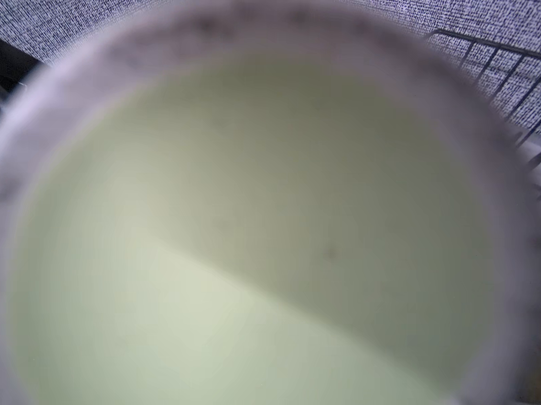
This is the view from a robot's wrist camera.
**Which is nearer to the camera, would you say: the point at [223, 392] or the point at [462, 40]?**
The point at [223, 392], by the look of it.

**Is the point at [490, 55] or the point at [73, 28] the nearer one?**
Closer: the point at [490, 55]

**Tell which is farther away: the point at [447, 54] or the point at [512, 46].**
The point at [447, 54], by depth.

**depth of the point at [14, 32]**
About 380 millimeters from the camera.

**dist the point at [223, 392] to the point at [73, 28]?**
The distance is about 664 millimeters.

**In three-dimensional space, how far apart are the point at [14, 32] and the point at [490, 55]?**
roughly 822 millimeters

